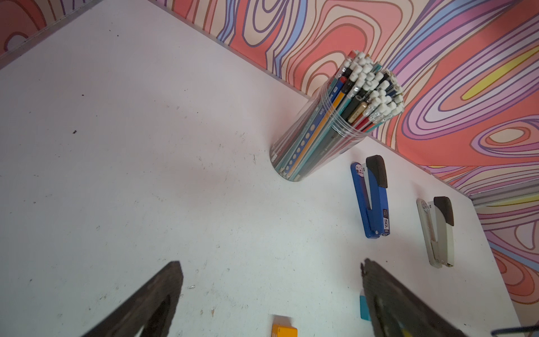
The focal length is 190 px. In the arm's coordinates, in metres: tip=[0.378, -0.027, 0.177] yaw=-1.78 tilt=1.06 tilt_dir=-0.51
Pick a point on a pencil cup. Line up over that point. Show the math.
Pencil cup: pixel (321, 135)
Going straight down, the gripper lands at: (205, 277)
Gap right in the image ≈ 0.094 m
Gap up in the image ≈ 0.146 m
Image right, in the arm's axes = (cos(yaw), sin(yaw)) = (cos(-1.78), sin(-1.78)) = (-0.208, -0.978)
Image up, in the arm's axes = (-sin(yaw), cos(yaw)) = (0.978, -0.208)
Move = gap right * image right + gap up * image up = 0.094 * (-0.208, -0.978) + 0.146 * (0.978, -0.208) = (0.123, -0.122) m
Goal = tip + move = (0.378, -0.027) + (0.123, -0.122) = (0.501, -0.149) m
Length of the move = sqrt(0.123^2 + (-0.122)^2) = 0.173 m
Already lined up (within 0.02 m)? 0.173 >= 0.02, so no
